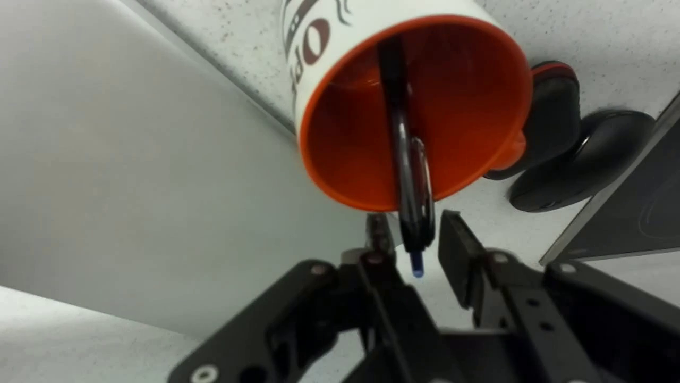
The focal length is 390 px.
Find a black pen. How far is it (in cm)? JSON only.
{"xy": [410, 192], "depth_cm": 15.4}
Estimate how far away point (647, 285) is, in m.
0.534
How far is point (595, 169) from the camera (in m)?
0.289
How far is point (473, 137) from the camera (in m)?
0.162
